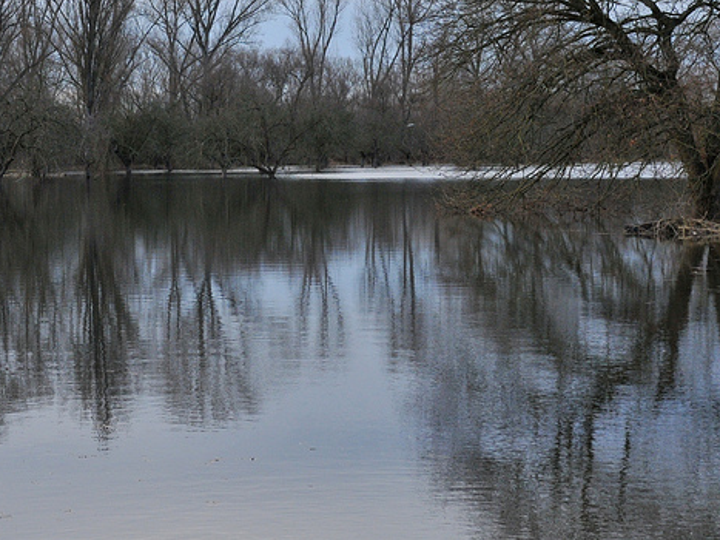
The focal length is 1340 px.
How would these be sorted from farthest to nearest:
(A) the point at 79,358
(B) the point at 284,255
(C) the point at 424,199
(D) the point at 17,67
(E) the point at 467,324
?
(D) the point at 17,67, (C) the point at 424,199, (B) the point at 284,255, (E) the point at 467,324, (A) the point at 79,358

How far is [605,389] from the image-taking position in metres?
10.7

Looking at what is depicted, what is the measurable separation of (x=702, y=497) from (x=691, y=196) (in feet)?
68.5

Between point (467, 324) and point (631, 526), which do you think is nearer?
point (631, 526)

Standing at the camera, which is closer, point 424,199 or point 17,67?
point 424,199

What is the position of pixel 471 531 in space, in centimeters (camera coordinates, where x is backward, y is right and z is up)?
(-692, 56, -131)

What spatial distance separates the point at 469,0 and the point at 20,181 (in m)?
41.9

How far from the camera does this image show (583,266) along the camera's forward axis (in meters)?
20.8

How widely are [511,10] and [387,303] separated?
12316 millimetres

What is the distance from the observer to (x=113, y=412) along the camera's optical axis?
9872 mm

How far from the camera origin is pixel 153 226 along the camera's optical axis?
30.2 meters

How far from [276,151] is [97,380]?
2422 inches

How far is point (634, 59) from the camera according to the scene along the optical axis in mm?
26310

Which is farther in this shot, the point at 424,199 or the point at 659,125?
the point at 424,199

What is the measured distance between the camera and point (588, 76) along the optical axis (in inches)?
1065

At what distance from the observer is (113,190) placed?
2054 inches

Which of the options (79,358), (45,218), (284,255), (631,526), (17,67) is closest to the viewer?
(631,526)

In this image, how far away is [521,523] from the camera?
705 centimetres

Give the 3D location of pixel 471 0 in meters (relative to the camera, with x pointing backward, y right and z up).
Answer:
(-26.89, 2.23, 5.40)

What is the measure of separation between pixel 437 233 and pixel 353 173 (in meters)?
46.1

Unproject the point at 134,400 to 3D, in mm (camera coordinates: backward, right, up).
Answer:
(-10344, -1734, -1003)

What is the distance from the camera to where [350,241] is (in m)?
25.9

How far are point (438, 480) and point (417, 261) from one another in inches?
552
